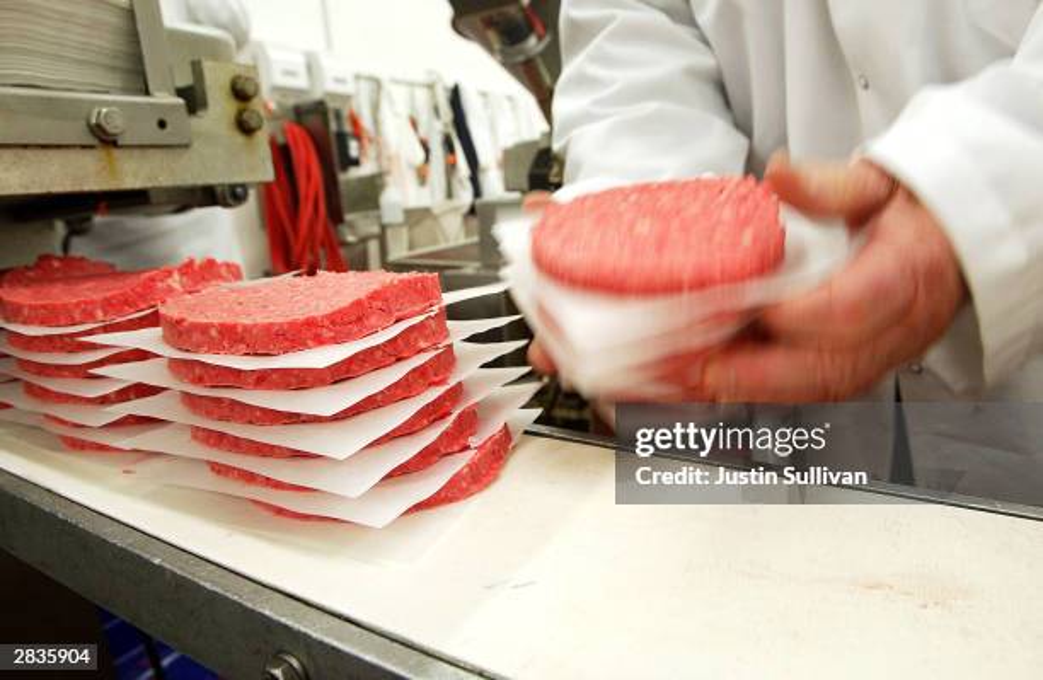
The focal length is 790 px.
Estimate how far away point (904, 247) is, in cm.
23.9
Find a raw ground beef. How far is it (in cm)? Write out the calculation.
Pixel: (297, 312)
Edge pixels: (164, 329), (440, 292)
Size in pixels = sqrt((440 - 164)^2 + (329 - 292)^2) = 278 px
True size ≈ 11.2 cm
Depth = focal length * true size / size in pixels = 790 * 11.2 / 278 = 31.8 cm
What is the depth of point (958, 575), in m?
0.260
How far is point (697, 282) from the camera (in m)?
0.233
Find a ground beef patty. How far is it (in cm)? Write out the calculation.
Pixel: (317, 375)
Edge pixels: (174, 375), (447, 338)
Size in pixels = sqrt((447 - 174)^2 + (375 - 338)^2) = 275 px
True size ≈ 11.1 cm
Depth = focal length * true size / size in pixels = 790 * 11.1 / 275 = 31.9 cm
